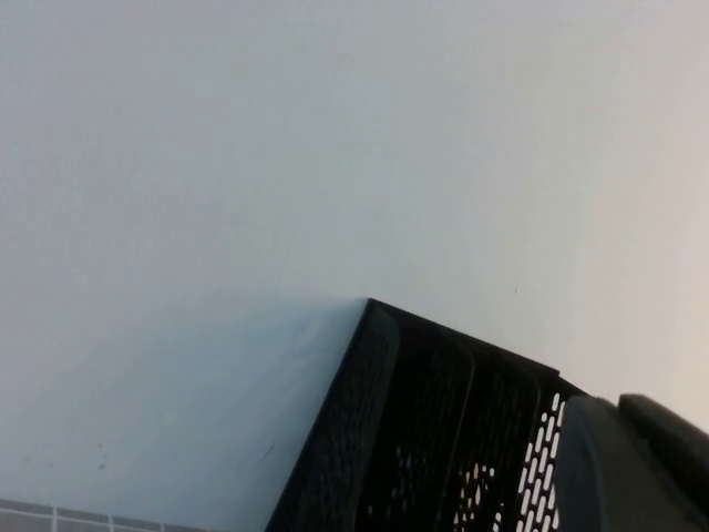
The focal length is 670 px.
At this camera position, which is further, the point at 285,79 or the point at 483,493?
the point at 483,493

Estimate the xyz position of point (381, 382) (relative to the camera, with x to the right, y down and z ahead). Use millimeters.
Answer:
(27, 93, 578)

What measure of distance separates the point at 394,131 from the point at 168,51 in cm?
20.4

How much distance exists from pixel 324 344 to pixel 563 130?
319 millimetres

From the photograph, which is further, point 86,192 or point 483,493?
point 483,493

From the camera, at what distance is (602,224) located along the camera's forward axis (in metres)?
0.733

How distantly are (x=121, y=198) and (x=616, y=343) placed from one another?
23.11 inches

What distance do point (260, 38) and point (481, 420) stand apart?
1.411ft

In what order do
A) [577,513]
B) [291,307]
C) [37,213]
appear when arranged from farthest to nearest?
[291,307], [37,213], [577,513]

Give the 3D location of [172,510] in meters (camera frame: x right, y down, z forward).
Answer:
(-0.170, 0.225, 0.644)

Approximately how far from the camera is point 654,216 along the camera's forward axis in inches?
29.77

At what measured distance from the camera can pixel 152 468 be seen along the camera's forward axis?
62.2 cm

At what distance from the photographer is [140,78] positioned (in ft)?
1.671

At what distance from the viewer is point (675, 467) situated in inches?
3.43

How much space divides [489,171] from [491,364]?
0.202m

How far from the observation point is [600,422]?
9.8cm

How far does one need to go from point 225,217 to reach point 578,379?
479mm

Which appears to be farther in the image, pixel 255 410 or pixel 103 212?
pixel 255 410

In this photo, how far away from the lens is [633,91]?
2.256 ft

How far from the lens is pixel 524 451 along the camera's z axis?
670 mm

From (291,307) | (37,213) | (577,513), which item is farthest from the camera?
(291,307)

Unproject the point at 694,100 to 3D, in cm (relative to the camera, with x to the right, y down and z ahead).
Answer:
(36.8, -18.8, 72.3)

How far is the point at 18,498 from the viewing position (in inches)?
22.68
